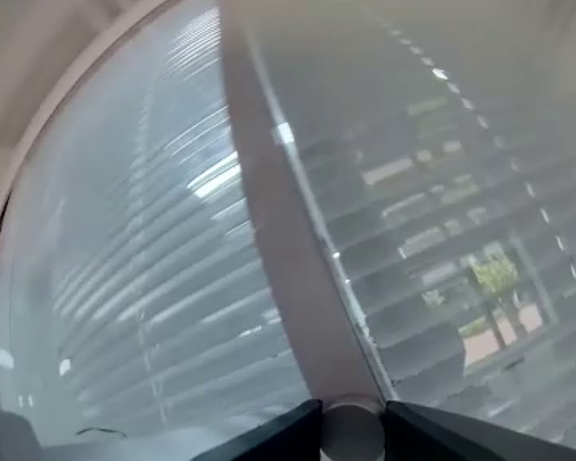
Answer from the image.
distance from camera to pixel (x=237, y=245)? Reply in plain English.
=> Roughly 0.154 m from the viewpoint.
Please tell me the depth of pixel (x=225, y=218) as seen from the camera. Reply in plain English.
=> It's 0.165 m away.
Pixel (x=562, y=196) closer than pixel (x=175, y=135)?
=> yes
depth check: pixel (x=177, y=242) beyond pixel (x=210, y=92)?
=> no
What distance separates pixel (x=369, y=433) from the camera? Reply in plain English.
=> Roughly 0.068 m.
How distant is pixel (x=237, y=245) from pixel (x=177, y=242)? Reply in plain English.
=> ~0.052 m
